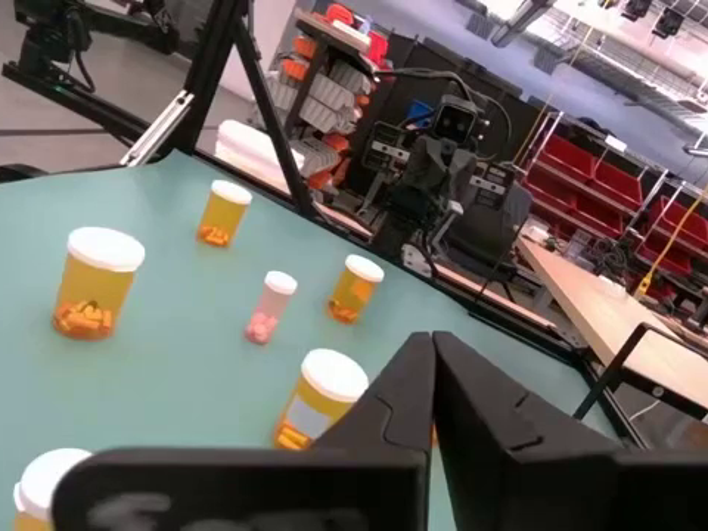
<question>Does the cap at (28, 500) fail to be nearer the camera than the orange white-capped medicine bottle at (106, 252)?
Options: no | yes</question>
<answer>no</answer>
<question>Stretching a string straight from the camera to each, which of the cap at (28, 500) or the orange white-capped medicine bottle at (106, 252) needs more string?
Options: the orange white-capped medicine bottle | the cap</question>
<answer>the orange white-capped medicine bottle</answer>
